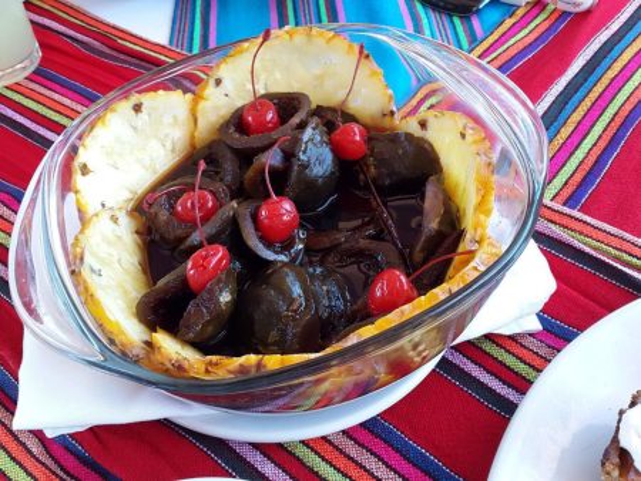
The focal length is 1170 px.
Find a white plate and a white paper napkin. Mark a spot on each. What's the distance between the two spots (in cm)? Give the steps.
White plate: at (305, 419), depth ≈ 62.4 cm
White paper napkin: at (128, 400), depth ≈ 62.0 cm
Offset across the image ≈ 9.4 cm
Depth offset = 62.4 - 62.0 = 0.4 cm
Total distance = √(offset across the image² + depth offset²) = √(9.4² + 0.4²) = 9.4 cm
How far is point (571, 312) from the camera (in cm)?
68.0
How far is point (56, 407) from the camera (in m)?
0.622
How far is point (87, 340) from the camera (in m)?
0.605
